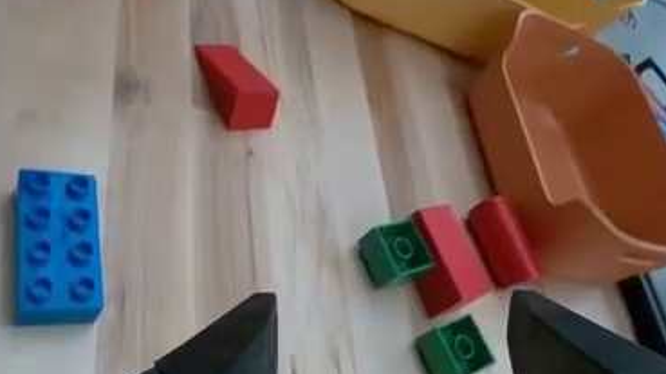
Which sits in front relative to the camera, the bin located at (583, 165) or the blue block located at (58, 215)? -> The blue block
